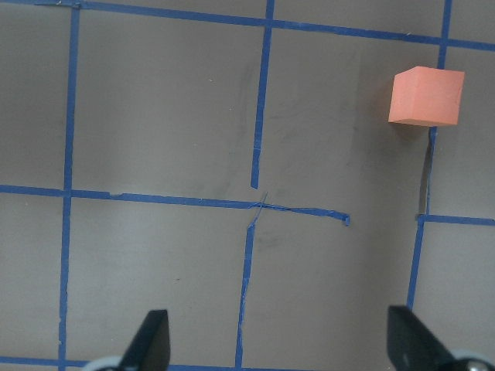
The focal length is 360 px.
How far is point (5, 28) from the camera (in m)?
0.445
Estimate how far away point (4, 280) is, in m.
0.479
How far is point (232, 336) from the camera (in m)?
0.505
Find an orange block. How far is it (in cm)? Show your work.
Location: (425, 96)
Edge pixels: (392, 92), (460, 101)
Span in pixels = sqrt((460 - 392)**2 + (101 - 92)**2) = 69 px
True span ~ 8.1 cm
Distance from the camera = focal length * true span / span in pixels = 360 * 8.1 / 69 = 42.3 cm
